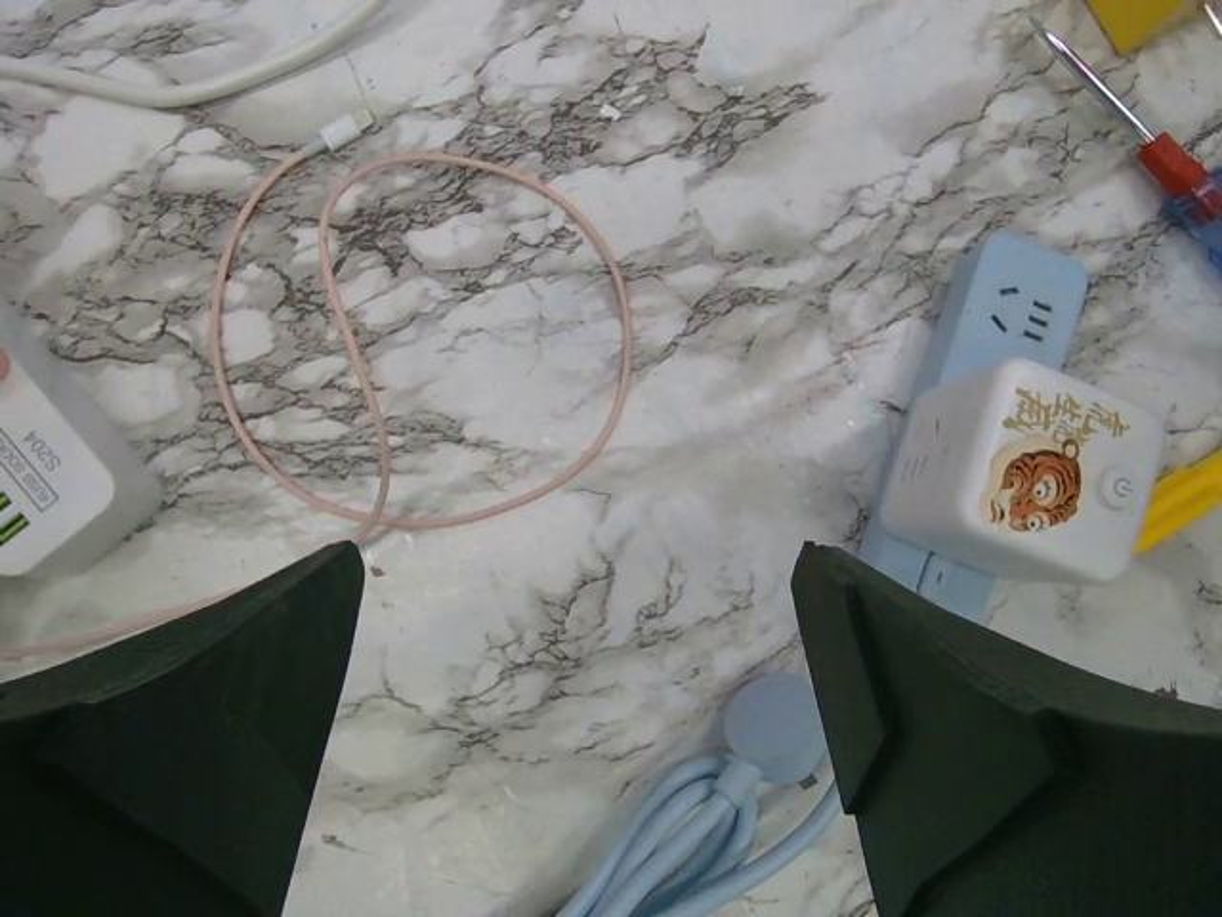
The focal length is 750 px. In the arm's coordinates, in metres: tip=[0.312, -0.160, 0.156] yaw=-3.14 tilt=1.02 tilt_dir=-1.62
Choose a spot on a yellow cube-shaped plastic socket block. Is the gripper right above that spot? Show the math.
Yellow cube-shaped plastic socket block: pixel (1138, 29)
Where the gripper would land: (569, 568)
Gap right in the image ≈ 0.240 m
Gap up in the image ≈ 0.228 m
Image right, in the arm's axes = (cos(yaw), sin(yaw)) = (cos(-3.14), sin(-3.14)) = (-1.000, -0.002)
Image up, in the arm's axes = (-sin(yaw), cos(yaw)) = (0.002, -1.000)
Move = gap right * image right + gap up * image up = 0.240 * (-1.000, -0.002) + 0.228 * (0.002, -1.000) = (-0.240, -0.228) m
New position = tip + move = (0.312, -0.160) + (-0.240, -0.228) = (0.072, -0.388) m
Distance to move = sqrt((-0.240)^2 + (-0.228)^2) = 0.331 m
Lined up (within 0.02 m)? 0.331 >= 0.02, so no
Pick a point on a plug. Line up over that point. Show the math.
Plug: pixel (79, 488)
Where the gripper would land: (569, 568)
Gap right in the image ≈ -0.168 m
Gap up in the image ≈ 0.026 m
Image right, in the arm's axes = (cos(yaw), sin(yaw)) = (cos(-3.14), sin(-3.14)) = (-1.000, -0.002)
Image up, in the arm's axes = (-sin(yaw), cos(yaw)) = (0.002, -1.000)
Move = gap right * image right + gap up * image up = -0.168 * (-1.000, -0.002) + 0.026 * (0.002, -1.000) = (0.168, -0.026) m
New position = tip + move = (0.312, -0.160) + (0.168, -0.026) = (0.480, -0.186) m
Distance to move = sqrt(0.168^2 + (-0.026)^2) = 0.170 m
Lined up to begin with (within 0.02 m)? 0.170 >= 0.02, so no
